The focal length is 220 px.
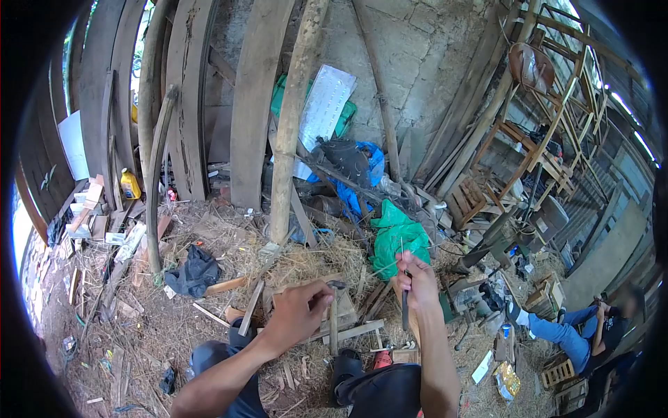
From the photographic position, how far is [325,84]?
105.1 cm

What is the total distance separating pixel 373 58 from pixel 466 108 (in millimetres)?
809

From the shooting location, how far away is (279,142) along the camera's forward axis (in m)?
0.744

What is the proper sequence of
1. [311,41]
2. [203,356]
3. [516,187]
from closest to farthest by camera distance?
[203,356] → [311,41] → [516,187]

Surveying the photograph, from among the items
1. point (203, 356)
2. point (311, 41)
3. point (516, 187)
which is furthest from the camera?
point (516, 187)

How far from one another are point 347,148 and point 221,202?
732 mm

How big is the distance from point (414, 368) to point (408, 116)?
1.444 metres

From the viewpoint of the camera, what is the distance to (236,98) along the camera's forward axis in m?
0.732

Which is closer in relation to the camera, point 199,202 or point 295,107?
point 295,107

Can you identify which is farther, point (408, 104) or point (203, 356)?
point (408, 104)

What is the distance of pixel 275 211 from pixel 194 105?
0.622m

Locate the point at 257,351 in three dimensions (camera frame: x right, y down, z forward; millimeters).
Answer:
(-110, 176, 221)

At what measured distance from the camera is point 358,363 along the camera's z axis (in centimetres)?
66.6

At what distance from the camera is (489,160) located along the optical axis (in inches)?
67.44

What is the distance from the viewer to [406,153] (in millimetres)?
1453

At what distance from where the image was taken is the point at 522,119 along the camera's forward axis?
1.387m

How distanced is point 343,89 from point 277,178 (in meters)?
0.691

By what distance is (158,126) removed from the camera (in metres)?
0.578

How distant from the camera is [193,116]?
2.349 feet

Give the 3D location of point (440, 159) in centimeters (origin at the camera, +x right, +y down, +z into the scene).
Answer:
(77.4, -43.8, 152.0)

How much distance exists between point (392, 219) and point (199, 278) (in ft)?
2.911

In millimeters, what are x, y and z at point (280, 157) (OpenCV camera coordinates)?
(-232, -218, 765)

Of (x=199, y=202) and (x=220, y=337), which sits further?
(x=199, y=202)
